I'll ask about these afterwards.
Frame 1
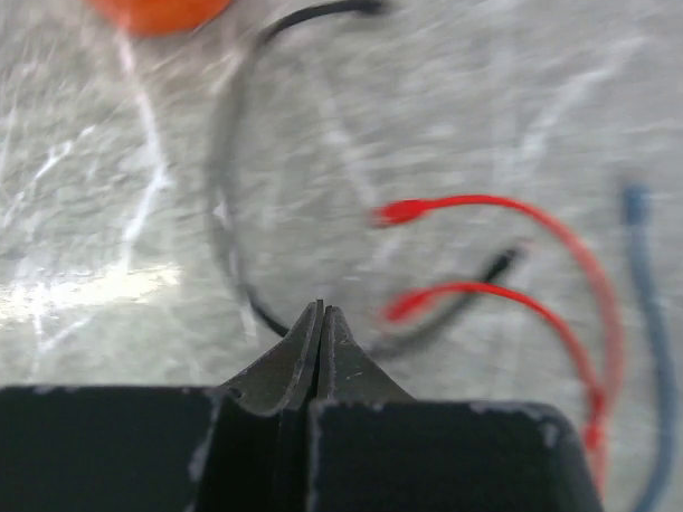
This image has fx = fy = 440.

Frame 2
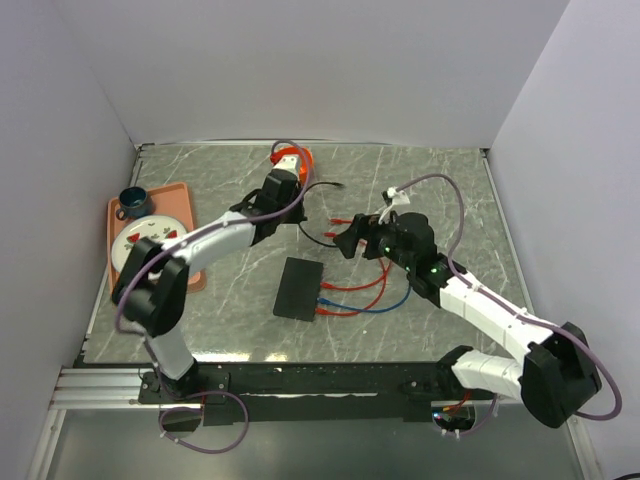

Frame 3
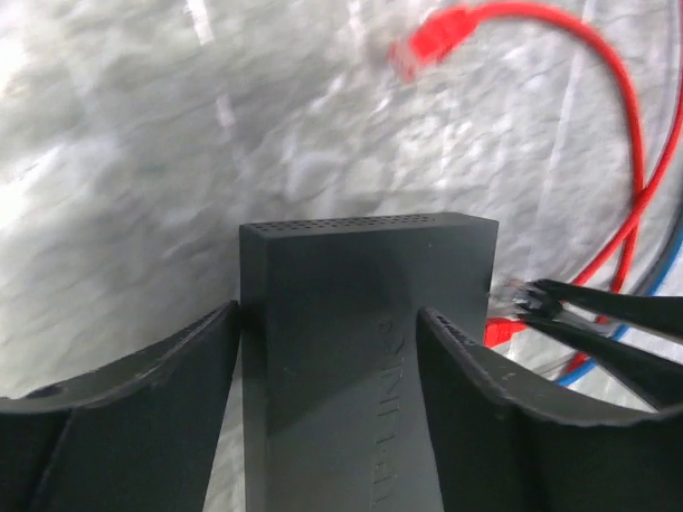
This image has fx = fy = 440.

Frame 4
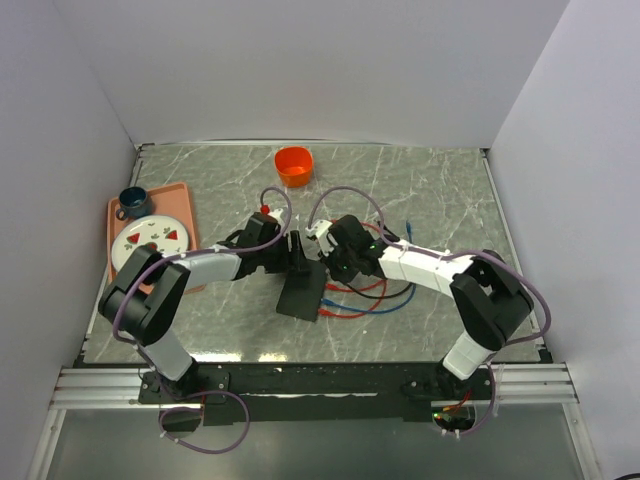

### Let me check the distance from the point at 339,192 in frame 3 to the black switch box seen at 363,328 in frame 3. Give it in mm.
It's about 52 mm.

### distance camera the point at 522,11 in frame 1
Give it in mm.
Looks like 336 mm.

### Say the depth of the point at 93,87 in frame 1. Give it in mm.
250 mm or so.

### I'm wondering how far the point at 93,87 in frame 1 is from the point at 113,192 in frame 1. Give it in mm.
It comes to 62 mm.

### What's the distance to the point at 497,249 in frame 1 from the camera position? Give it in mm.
The depth is 313 mm.

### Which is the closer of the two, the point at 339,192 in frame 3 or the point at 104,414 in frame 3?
The point at 104,414 in frame 3.

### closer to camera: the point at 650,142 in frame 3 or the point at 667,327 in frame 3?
It looks like the point at 667,327 in frame 3 is nearer.

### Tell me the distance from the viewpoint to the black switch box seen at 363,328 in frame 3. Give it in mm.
The depth is 147 mm.

